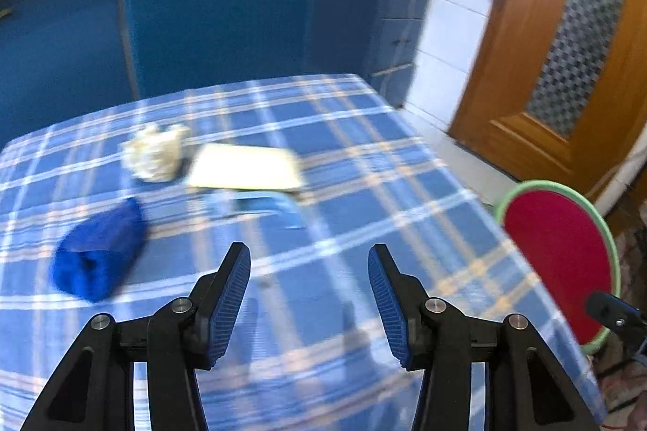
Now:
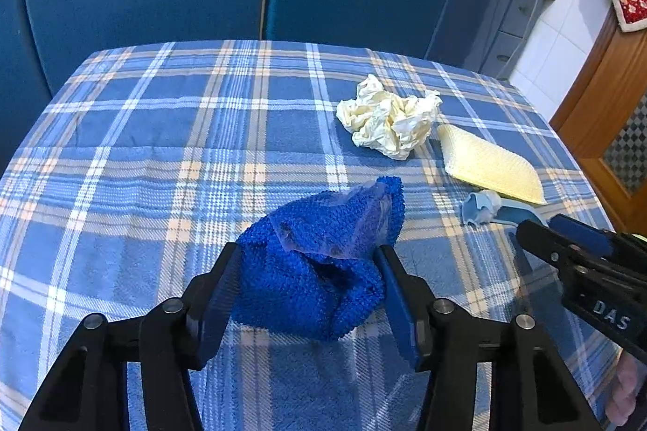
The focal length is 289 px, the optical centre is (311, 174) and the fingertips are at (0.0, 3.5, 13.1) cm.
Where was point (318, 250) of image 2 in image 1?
[77, 245]
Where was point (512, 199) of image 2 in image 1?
[254, 191]
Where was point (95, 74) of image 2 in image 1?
[9, 161]
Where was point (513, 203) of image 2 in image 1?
[255, 194]
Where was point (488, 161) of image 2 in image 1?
[230, 164]
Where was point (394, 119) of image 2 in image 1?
[139, 156]
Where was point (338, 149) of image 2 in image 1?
[130, 184]
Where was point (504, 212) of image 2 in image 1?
[247, 203]
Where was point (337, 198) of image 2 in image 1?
[97, 217]
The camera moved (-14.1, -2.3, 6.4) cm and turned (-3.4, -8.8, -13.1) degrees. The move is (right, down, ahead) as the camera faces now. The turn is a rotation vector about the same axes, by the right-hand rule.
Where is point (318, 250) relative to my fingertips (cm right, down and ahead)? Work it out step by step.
In image 1: (77, 245)
Lens distortion: too large to triangulate
Depth: about 10.2 cm
Right of the camera = (x - centre x) * depth / focal length = (318 - 311) * 10.2 / 289 = 0.2 cm
Down from the camera = (y - centre y) * depth / focal length = (250 - 174) * 10.2 / 289 = 2.7 cm
From the fingertips = (right, down, depth) - fingertips = (0.2, 2.7, 10.2) - (0.0, 3.5, 13.1) = (0.2, -0.8, -2.9) cm
Between the fingers? maybe
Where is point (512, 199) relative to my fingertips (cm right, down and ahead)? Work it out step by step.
In image 1: (254, 191)
Lens distortion: too large to triangulate
Depth: about 15.4 cm
Right of the camera: about 13.0 cm
Down from the camera: about 1.6 cm
From the fingertips = (right, down, depth) - fingertips = (13.0, 1.6, 15.4) - (0.0, 3.5, 13.1) = (13.0, -1.9, 2.3) cm
Between the fingers? no
